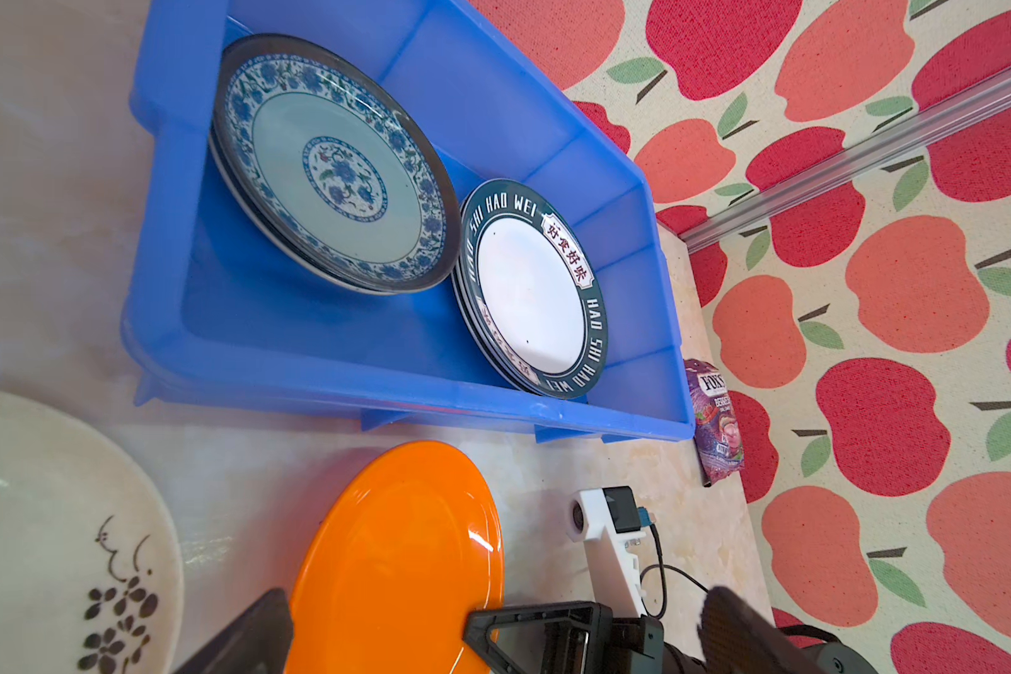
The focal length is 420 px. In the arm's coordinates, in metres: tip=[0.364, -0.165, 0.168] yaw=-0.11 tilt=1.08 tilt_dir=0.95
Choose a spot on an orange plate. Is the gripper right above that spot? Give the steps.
Orange plate: at (394, 585)
Where the gripper would land: (271, 585)
Error right in the picture ≈ 0.063 m
Error up in the picture ≈ -0.001 m
Picture right, in the arm's axes = (cos(yaw), sin(yaw)) = (cos(-0.11), sin(-0.11)) = (0.994, -0.110)
Picture up, in the arm's axes = (-sin(yaw), cos(yaw)) = (0.110, 0.994)
Move = error right * picture right + error up * picture up = 0.063 * (0.994, -0.110) + (-0.001) * (0.110, 0.994) = (0.063, -0.008) m
New position = tip + move = (0.364, -0.165) + (0.063, -0.008) = (0.427, -0.173) m
Length of the move = sqrt(0.063^2 + (-0.008)^2) = 0.064 m
Lined up (within 0.02 m)? 0.064 >= 0.02, so no
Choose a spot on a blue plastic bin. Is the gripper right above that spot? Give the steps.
Blue plastic bin: at (360, 395)
Where the gripper would land: (271, 585)
Error right in the picture ≈ -0.011 m, after correcting for the viewing angle (in raw pixels, the point is right of the landing spot)
Error up in the picture ≈ 0.060 m
Picture right, in the arm's axes = (cos(yaw), sin(yaw)) = (cos(-0.11), sin(-0.11)) = (0.994, -0.110)
Picture up, in the arm's axes = (-sin(yaw), cos(yaw)) = (0.110, 0.994)
Move = error right * picture right + error up * picture up = -0.011 * (0.994, -0.110) + 0.060 * (0.110, 0.994) = (-0.004, 0.061) m
New position = tip + move = (0.364, -0.165) + (-0.004, 0.061) = (0.360, -0.104) m
Length of the move = sqrt((-0.004)^2 + 0.061^2) = 0.061 m
Lined up (within 0.02 m)? 0.061 >= 0.02, so no
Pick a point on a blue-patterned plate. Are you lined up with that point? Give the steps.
Blue-patterned plate: at (328, 164)
Where the gripper would land: (271, 585)
Error right in the picture ≈ -0.019 m, after correcting for the viewing angle (in raw pixels, the point is right of the landing spot)
Error up in the picture ≈ 0.209 m
Picture right, in the arm's axes = (cos(yaw), sin(yaw)) = (cos(-0.11), sin(-0.11)) = (0.994, -0.110)
Picture up, in the arm's axes = (-sin(yaw), cos(yaw)) = (0.110, 0.994)
Move = error right * picture right + error up * picture up = -0.019 * (0.994, -0.110) + 0.209 * (0.110, 0.994) = (0.004, 0.210) m
New position = tip + move = (0.364, -0.165) + (0.004, 0.210) = (0.368, 0.045) m
Length of the move = sqrt(0.004^2 + 0.210^2) = 0.210 m
Lined up (within 0.02 m)? 0.210 >= 0.02, so no
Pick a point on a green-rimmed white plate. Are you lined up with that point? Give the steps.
Green-rimmed white plate: at (531, 296)
Where the gripper would land: (271, 585)
Error right in the picture ≈ 0.168 m
Error up in the picture ≈ 0.210 m
Picture right, in the arm's axes = (cos(yaw), sin(yaw)) = (cos(-0.11), sin(-0.11)) = (0.994, -0.110)
Picture up, in the arm's axes = (-sin(yaw), cos(yaw)) = (0.110, 0.994)
Move = error right * picture right + error up * picture up = 0.168 * (0.994, -0.110) + 0.210 * (0.110, 0.994) = (0.190, 0.190) m
New position = tip + move = (0.364, -0.165) + (0.190, 0.190) = (0.554, 0.025) m
Length of the move = sqrt(0.190^2 + 0.190^2) = 0.269 m
Lined up (within 0.02 m)? 0.269 >= 0.02, so no
